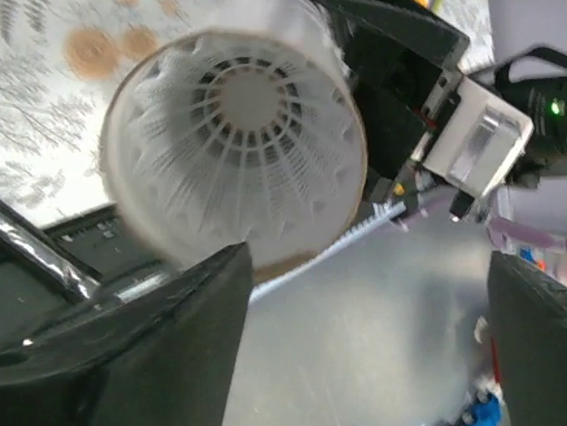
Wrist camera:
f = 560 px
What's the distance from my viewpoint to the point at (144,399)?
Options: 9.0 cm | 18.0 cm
9.0 cm
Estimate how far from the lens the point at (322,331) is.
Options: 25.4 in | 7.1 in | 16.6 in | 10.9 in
25.4 in
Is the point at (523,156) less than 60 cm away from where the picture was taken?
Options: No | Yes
Yes
